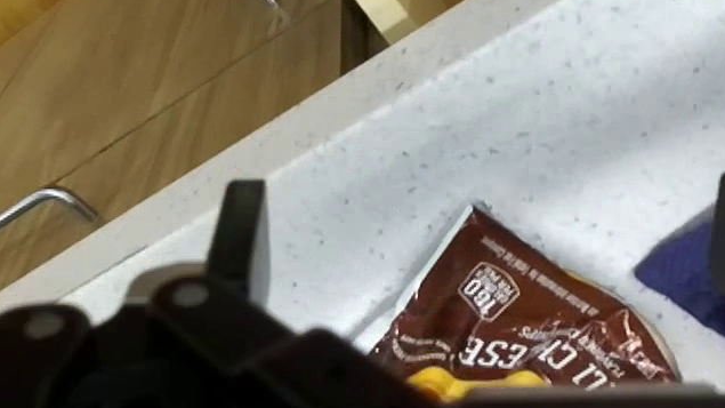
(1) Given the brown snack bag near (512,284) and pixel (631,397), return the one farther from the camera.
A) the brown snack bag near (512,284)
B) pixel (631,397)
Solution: A
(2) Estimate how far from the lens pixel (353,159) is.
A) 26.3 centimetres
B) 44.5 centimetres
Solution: A
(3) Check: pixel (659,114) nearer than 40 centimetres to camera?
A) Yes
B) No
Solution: A
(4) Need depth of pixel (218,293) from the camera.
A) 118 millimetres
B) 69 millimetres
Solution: A
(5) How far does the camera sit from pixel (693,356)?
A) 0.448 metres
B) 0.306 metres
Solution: B
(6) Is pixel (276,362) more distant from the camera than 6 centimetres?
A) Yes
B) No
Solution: A
